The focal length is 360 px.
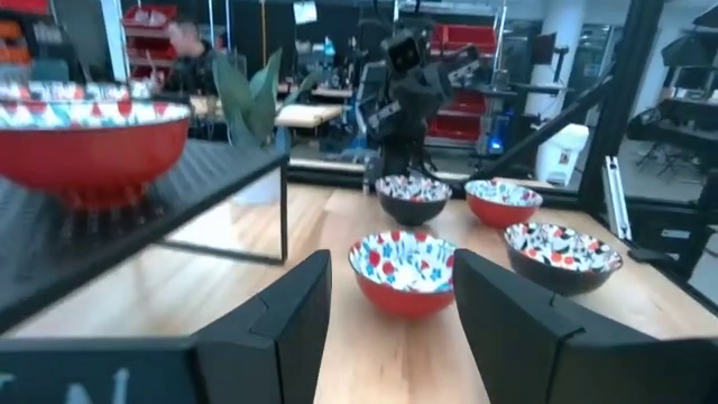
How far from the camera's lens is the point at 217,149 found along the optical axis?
378 millimetres

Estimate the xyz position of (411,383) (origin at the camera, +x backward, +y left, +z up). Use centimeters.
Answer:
(-28.6, -3.9, -14.0)

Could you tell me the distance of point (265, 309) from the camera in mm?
69

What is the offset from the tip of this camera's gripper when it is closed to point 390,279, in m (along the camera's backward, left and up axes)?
(-0.289, -0.022, -0.062)

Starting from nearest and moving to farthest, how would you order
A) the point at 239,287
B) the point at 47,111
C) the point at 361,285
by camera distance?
the point at 47,111, the point at 361,285, the point at 239,287

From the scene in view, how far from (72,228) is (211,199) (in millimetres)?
85

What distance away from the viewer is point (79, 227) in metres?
0.20

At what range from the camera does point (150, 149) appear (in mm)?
224

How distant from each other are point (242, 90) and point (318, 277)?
1.764 feet

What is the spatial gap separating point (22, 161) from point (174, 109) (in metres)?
0.10

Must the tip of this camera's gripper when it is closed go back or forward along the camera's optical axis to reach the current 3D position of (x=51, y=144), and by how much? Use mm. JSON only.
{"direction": "forward", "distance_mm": 80}

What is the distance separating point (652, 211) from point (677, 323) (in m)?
0.36

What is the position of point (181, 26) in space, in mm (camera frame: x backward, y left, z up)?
(-3557, 1785, 1771)

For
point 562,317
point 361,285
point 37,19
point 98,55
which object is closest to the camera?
point 562,317

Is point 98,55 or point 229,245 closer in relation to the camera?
point 229,245

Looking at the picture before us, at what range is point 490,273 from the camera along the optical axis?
0.09 m

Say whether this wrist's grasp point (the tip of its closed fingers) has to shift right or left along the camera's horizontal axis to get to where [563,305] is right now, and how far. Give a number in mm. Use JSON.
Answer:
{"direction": "right", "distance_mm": 28}

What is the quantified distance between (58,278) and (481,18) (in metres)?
4.31

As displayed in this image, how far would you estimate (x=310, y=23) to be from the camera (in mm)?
3807

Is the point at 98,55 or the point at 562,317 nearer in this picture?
the point at 562,317

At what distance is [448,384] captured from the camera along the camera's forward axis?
11.30 inches

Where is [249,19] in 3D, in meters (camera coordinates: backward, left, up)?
(-3.783, 1.176, 1.949)

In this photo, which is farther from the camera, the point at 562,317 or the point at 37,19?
the point at 37,19

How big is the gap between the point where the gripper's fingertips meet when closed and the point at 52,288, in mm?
151

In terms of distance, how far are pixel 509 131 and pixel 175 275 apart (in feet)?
12.12

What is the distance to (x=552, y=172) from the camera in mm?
3429

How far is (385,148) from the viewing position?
68.9 centimetres
